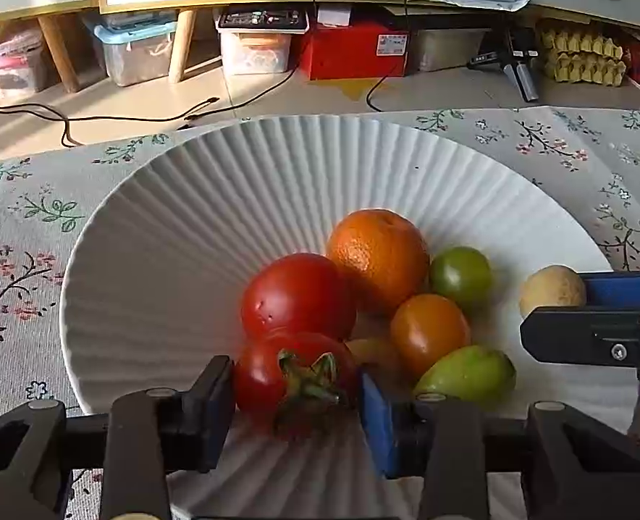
Range to point (584, 219)?
[1] 0.577 m [2] 0.285 m
Answer:
2
Who's closer to the camera, point (411, 183) or point (565, 346)?
[1] point (565, 346) [2] point (411, 183)
Answer:
1
I need to know if point (536, 31) is closer than 3 m to the camera.
[1] No [2] Yes
Answer:
2
I'd like the distance from the camera to point (554, 227).
[1] 0.221 m [2] 0.110 m
Answer:
1
the depth at point (423, 319)?
[1] 0.525 m [2] 0.310 m [3] 0.183 m
Answer:
3
Give the depth of point (458, 179) relative to the camera.
[1] 0.246 m [2] 0.113 m
Answer:
1
Give me the direct distance from point (584, 219) to point (536, 31).
[1] 1.103 m [2] 0.277 m [3] 0.439 m [4] 0.696 m
Answer:
1
How much is the distance from point (423, 319) to point (565, 346)?
[1] 0.054 m [2] 0.011 m [3] 0.025 m
Answer:
1
